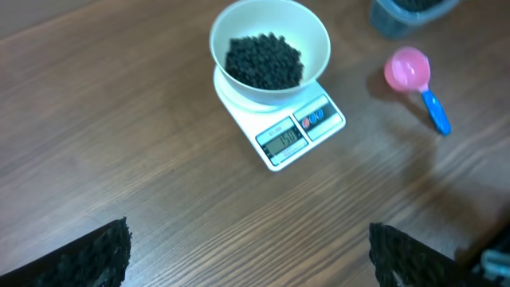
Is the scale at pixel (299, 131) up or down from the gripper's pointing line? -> Down
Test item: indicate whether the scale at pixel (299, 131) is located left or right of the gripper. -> Right
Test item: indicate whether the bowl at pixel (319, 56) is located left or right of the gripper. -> Right
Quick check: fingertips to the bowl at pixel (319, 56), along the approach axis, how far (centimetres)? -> 32.9 cm
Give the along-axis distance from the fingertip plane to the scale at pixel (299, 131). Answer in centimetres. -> 30.1 cm
